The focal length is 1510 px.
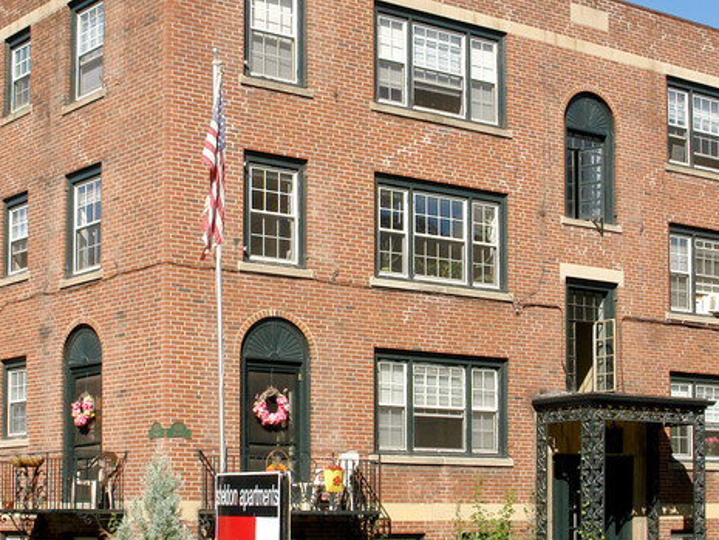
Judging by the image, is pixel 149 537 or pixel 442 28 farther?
pixel 442 28

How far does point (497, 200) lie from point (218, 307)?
23.9 ft

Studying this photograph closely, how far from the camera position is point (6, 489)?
86.2 ft

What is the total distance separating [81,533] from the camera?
24.8m

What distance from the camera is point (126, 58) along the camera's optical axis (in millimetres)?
23748

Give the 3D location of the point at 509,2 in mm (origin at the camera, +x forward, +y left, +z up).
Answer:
(27190, -2703, 4825)

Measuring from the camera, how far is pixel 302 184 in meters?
24.1

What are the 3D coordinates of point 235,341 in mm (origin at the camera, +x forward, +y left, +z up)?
(22908, 1875, -1074)

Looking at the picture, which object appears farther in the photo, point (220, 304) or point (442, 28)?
point (442, 28)

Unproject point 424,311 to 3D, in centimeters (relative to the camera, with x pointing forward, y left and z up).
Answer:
(2522, -107, -69)

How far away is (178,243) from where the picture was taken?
74.0 ft

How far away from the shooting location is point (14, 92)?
89.9 feet

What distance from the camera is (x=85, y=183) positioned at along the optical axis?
2496 cm

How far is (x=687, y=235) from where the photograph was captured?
29.6 metres

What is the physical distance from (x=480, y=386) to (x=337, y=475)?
13.6ft

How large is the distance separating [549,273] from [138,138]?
8009 mm

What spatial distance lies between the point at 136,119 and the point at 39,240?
3723mm

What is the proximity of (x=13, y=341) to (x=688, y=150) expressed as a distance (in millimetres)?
13500

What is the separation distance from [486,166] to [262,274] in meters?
5.15

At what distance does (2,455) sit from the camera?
1049 inches
